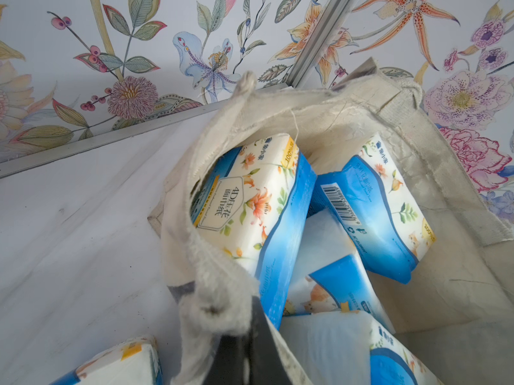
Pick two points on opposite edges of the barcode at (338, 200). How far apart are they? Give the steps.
Actual span ≈ 4.3 cm
Endpoints: (328, 184), (351, 221)
Span in the image = √((351 - 328)² + (221 - 184)²) = 44 px
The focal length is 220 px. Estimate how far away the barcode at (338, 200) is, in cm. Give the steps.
Distance from the camera = focal length · actual span / span in the image = 220 · 4.3 / 44 = 21.5 cm
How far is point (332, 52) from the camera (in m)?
0.564
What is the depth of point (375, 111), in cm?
20.8
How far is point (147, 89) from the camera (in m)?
0.391
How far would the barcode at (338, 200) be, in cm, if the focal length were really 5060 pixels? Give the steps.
Distance from the camera = focal length · actual span / span in the image = 5060 · 4.3 / 44 = 494.5 cm
